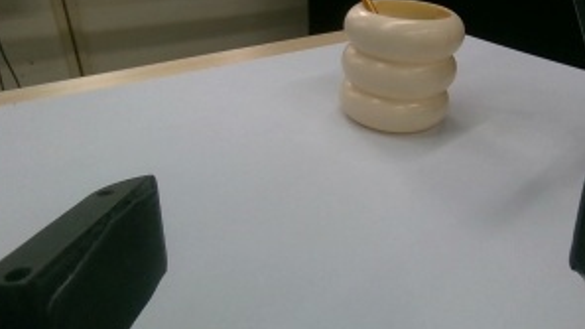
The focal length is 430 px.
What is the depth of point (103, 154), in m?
0.320
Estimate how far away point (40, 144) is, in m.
0.324
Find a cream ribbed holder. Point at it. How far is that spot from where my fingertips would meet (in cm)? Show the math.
Where the fingertips would meet: pixel (363, 186), depth ≈ 11.2 cm
Cream ribbed holder: pixel (404, 38), depth ≈ 32.7 cm
Forward = object depth − fingertip depth = 32.7 − 11.2 = 21.5 cm
Right of the fingertips ≈ 5.2 cm
Down from the fingertips ≈ -10.1 cm
Straight-line distance = √(forward² + right² + down²) = √(21.5² + 5.2² + (-10.1)²) = 24.3 cm
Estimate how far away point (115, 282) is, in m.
0.071
